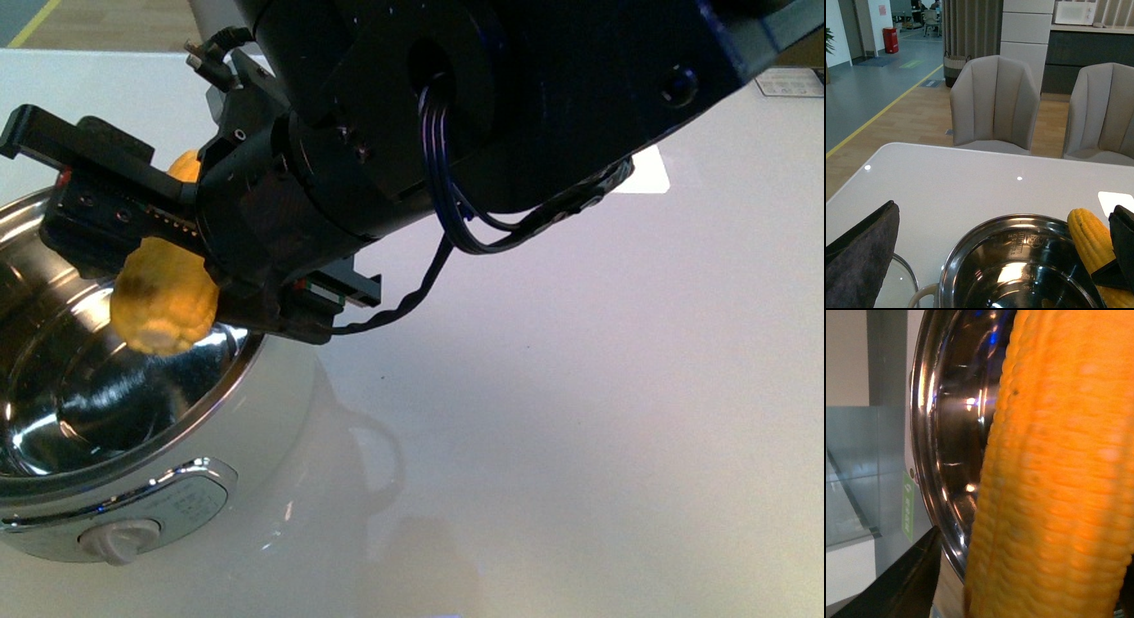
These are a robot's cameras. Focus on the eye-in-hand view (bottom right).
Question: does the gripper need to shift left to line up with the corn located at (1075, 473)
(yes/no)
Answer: no

